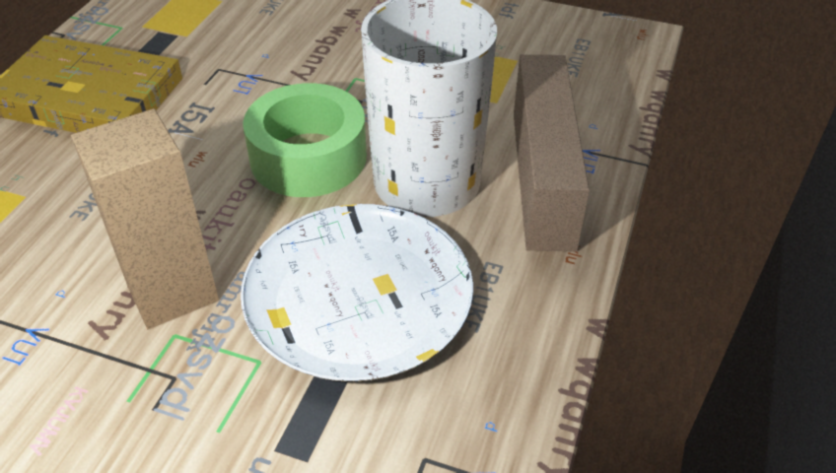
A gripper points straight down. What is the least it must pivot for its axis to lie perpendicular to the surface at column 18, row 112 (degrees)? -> 90
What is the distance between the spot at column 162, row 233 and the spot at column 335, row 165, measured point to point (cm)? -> 19.8
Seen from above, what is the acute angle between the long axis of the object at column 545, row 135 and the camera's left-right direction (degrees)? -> 89
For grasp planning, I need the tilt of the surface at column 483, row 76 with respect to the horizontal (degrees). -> 89
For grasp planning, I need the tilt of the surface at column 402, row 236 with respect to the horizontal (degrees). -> 24
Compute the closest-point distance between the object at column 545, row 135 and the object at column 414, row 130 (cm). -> 3.5
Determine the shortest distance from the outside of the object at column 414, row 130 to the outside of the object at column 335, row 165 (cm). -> 1.1
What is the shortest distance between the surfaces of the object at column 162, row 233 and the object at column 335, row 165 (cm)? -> 10.3
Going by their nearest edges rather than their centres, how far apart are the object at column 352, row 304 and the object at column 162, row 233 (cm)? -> 2.1
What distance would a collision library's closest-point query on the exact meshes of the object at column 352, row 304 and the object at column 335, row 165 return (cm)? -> 3.8
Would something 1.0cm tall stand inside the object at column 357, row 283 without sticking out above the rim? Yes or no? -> yes
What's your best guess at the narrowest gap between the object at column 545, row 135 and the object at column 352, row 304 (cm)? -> 6.0
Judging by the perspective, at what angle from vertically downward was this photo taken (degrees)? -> 44
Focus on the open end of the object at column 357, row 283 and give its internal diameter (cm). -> 18.5
